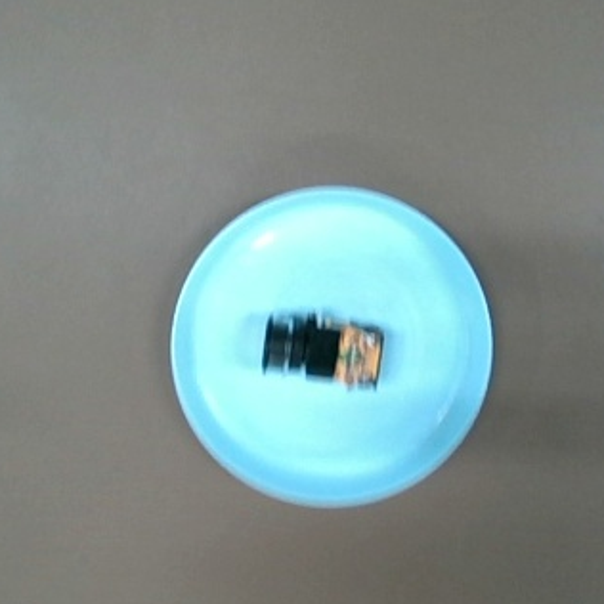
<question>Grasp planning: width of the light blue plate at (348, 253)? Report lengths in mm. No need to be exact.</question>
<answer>187 mm.</answer>
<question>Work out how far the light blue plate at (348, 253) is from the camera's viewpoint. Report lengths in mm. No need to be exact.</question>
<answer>427 mm.</answer>
